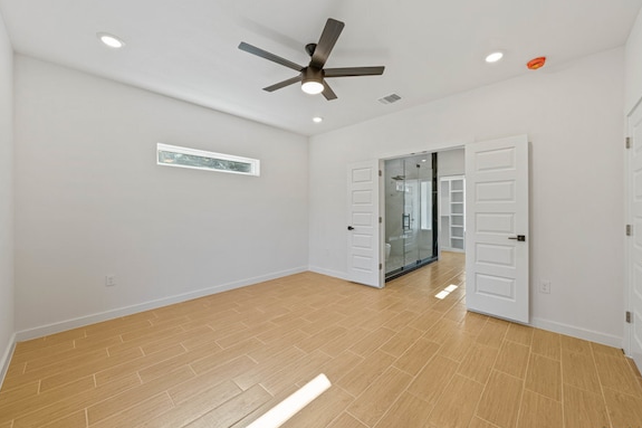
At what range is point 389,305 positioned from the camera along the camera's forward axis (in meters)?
3.42

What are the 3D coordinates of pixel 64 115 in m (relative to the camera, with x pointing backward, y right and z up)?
(-2.67, -2.77, 1.06)

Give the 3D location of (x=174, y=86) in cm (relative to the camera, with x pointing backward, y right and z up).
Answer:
(-311, -184, 160)

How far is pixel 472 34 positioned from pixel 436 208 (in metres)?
4.66

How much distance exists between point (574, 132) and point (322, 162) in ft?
11.8

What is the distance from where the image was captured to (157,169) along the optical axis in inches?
132

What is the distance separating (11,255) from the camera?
2352mm

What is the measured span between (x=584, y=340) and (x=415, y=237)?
329 cm

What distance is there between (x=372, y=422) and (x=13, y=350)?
3.22 metres

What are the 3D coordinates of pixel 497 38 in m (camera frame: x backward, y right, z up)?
(-2.24, 1.58, 1.57)

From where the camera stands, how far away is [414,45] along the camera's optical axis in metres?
2.35

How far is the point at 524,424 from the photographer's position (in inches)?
60.8

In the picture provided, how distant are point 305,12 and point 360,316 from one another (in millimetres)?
3084

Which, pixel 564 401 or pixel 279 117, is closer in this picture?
pixel 564 401

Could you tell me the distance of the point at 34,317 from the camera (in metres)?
2.54

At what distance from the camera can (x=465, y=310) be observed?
3233 millimetres

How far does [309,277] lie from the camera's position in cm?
480

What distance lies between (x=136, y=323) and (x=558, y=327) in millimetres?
4586

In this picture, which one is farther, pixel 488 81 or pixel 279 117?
pixel 279 117

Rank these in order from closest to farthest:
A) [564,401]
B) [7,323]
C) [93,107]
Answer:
[564,401] < [7,323] < [93,107]

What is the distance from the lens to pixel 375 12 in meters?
1.94

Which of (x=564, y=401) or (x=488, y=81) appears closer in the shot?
(x=564, y=401)

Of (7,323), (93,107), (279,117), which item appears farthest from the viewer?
(279,117)
